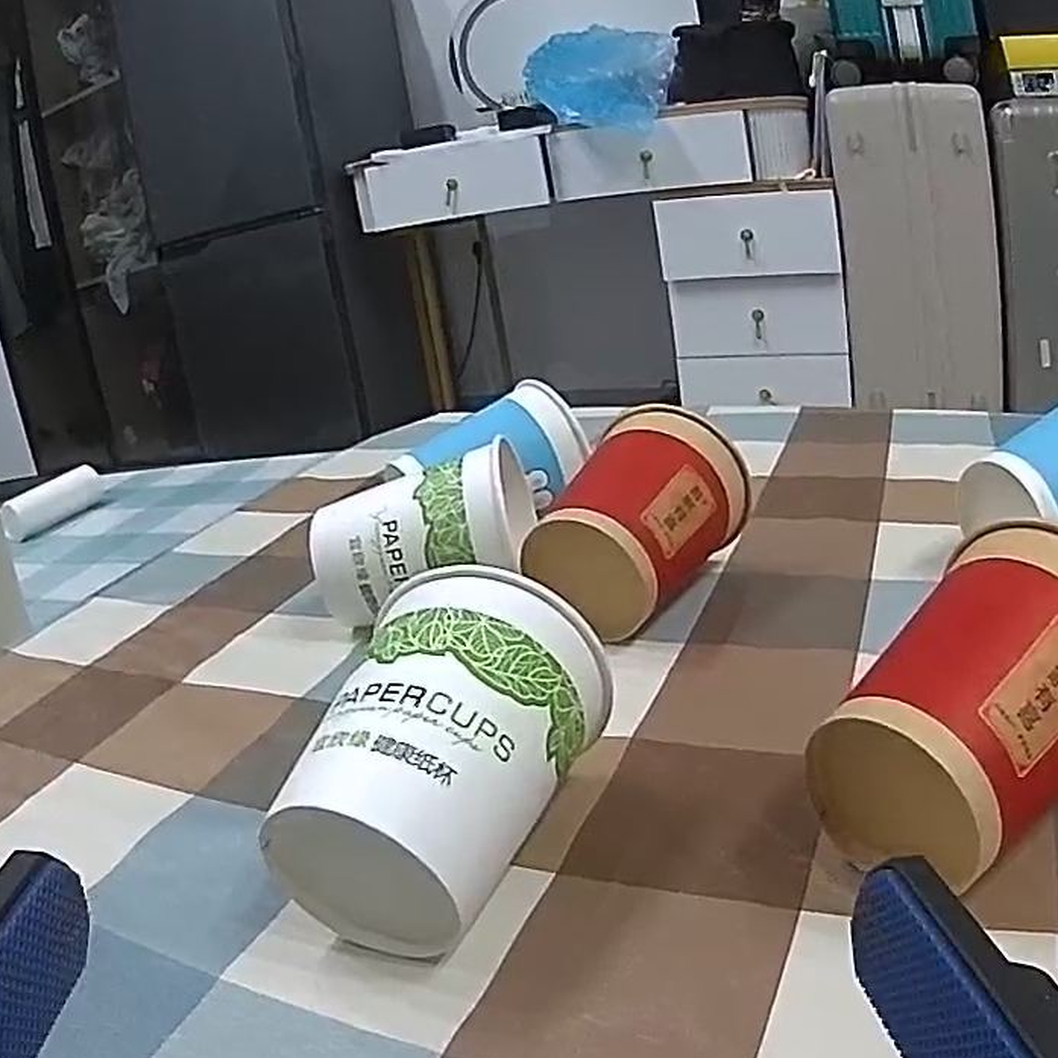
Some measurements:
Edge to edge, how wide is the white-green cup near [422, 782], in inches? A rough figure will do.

2 inches, roughly.

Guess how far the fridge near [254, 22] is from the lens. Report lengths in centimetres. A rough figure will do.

It's about 186 centimetres away.

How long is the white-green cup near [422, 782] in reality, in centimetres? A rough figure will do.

About 10 centimetres, I think.

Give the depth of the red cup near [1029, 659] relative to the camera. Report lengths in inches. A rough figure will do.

Around 7 inches.

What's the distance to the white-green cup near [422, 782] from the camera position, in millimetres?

About 195 millimetres.

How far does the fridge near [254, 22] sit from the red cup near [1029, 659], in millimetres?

Estimated: 2272 millimetres.

